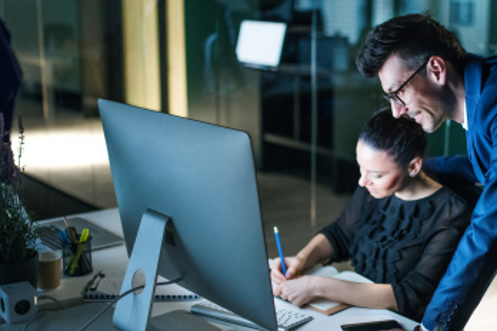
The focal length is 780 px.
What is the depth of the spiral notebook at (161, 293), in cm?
212.9
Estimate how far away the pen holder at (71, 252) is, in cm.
225.6
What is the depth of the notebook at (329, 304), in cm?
226.8
